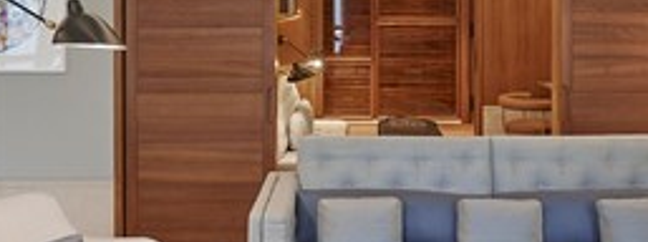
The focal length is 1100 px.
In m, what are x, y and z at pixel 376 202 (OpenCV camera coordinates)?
(0.23, 0.36, 4.76)

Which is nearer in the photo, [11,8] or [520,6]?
[11,8]

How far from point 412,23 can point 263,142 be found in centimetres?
616

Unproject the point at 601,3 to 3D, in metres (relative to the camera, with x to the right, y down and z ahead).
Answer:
(1.72, -0.72, 6.94)

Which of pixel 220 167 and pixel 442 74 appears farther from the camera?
pixel 442 74

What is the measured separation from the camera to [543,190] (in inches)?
200

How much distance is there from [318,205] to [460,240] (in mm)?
632

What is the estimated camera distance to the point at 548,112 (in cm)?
1022

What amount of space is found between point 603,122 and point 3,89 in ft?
12.4

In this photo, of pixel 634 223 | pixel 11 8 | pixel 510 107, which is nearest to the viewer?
pixel 634 223

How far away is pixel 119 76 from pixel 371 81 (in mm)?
6157

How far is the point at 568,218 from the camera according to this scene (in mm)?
4898

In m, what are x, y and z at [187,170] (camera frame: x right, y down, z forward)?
(-0.87, 0.31, 6.93)

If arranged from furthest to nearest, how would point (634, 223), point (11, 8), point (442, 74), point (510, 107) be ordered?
point (442, 74), point (510, 107), point (11, 8), point (634, 223)

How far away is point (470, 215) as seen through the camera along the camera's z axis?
4.75 m

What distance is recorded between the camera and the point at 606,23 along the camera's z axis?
273 inches

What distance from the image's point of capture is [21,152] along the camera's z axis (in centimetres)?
686

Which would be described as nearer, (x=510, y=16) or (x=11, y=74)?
(x=11, y=74)

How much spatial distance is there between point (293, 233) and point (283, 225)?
284 mm

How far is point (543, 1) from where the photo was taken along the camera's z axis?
441 inches

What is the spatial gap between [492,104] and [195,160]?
4.94 m

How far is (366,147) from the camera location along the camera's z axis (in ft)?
16.8

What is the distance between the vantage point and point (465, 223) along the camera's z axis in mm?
4753
